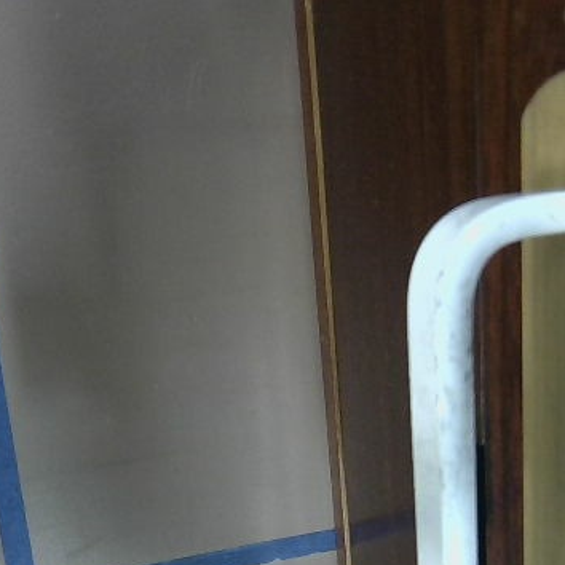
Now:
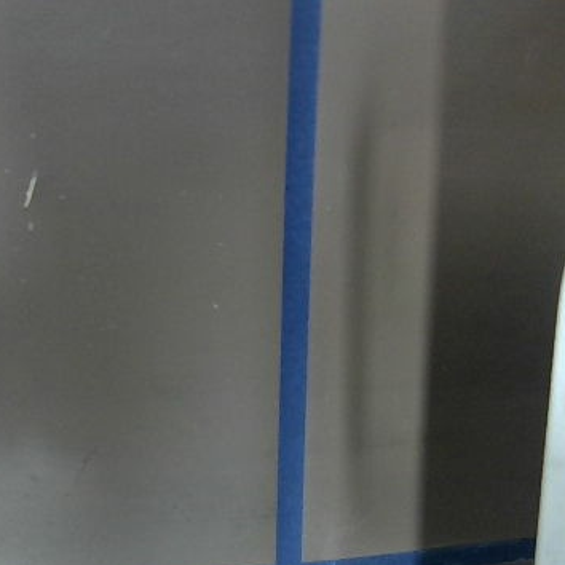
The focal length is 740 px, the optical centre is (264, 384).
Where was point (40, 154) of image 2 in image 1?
out of view
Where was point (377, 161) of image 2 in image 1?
[43, 199]
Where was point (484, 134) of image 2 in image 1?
[155, 160]
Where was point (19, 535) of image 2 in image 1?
out of view
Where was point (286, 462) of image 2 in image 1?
[2, 493]
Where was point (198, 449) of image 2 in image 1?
out of view
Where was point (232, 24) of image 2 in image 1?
out of view
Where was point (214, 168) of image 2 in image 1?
out of view
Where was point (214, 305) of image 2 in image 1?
out of view
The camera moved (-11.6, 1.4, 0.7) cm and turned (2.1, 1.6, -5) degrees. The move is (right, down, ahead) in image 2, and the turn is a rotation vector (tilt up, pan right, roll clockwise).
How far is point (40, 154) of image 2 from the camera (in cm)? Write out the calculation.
Same point in image 1: out of view, so can't triangulate
Depth ≈ 21.7 cm
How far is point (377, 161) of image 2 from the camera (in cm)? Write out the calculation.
Same point in image 1: (43, 199)
Lens distortion: small
Corrected for the turn = (43, 199) rotated by (-2.1, -1.6, 5) degrees = (38, 207)
Shift in x = 38 - 377 = -339 px
Pixels from centre = 38 - 264 = -226 px
Depth = (focal length · move right - pixels from centre · move ahead) / shift = (740 · (-11.6) - (-226) · 0.7) / (-339) = (-8584 - (-158.2)) / (-339) = -8425.8 / (-339) = 24.9 cm
